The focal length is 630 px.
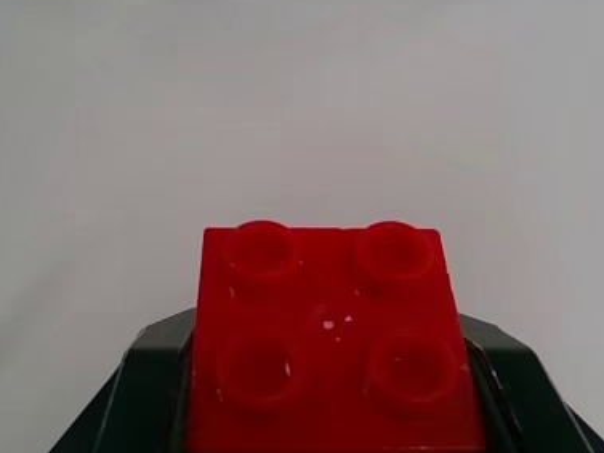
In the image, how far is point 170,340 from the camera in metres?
0.08

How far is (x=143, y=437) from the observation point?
60 millimetres

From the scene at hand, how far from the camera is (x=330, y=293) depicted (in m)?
0.08

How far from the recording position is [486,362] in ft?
0.24

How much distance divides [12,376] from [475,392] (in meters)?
0.08

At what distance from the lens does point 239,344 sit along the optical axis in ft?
0.23

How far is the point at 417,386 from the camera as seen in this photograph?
67 millimetres

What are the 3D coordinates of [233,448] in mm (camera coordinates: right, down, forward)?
(-7, 23, 64)

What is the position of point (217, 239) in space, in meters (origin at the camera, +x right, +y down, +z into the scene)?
(-0.011, 0.002, 0.082)

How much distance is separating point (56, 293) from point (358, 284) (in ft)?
0.24

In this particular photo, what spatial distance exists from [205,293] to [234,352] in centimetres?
1.1

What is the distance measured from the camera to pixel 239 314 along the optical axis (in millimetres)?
75

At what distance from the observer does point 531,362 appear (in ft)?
0.24

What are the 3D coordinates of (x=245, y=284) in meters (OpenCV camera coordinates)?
(-0.007, 0.007, 0.077)

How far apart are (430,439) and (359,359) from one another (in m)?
0.01

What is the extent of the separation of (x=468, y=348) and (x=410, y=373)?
0.46 inches

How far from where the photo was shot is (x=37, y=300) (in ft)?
0.40
